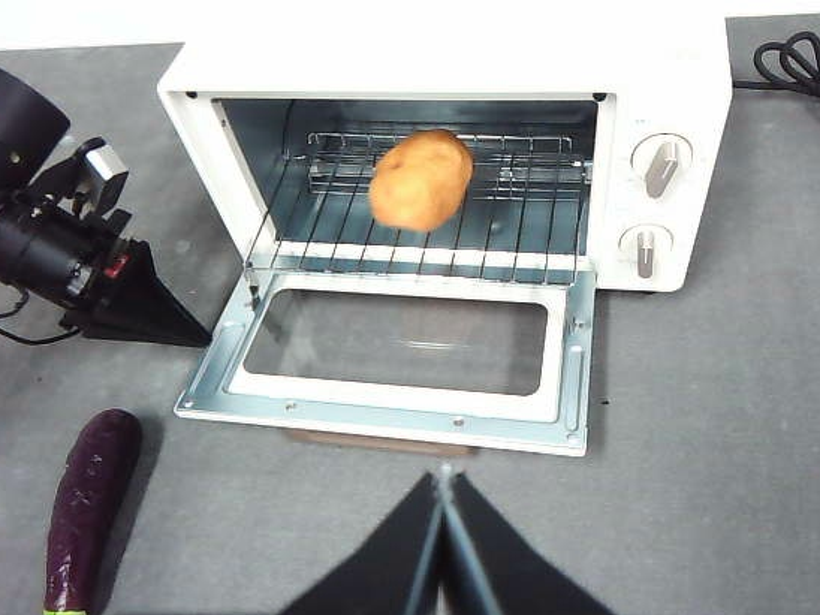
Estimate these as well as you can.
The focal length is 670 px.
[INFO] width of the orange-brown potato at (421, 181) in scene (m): 0.069
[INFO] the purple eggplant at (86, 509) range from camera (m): 0.450
